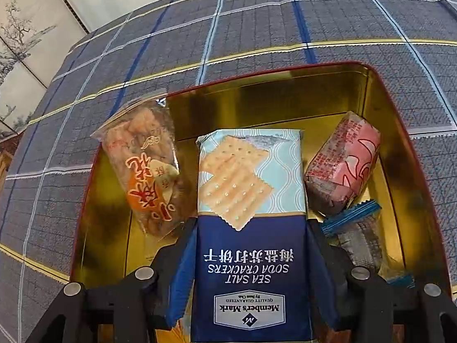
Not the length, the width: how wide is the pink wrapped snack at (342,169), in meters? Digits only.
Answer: 0.031
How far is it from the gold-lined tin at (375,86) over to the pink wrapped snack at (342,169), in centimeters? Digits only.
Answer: 5.2
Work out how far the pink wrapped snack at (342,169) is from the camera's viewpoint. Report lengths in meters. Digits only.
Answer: 0.118
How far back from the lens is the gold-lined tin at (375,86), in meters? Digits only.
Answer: 0.126
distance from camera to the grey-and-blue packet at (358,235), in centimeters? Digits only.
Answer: 10.8
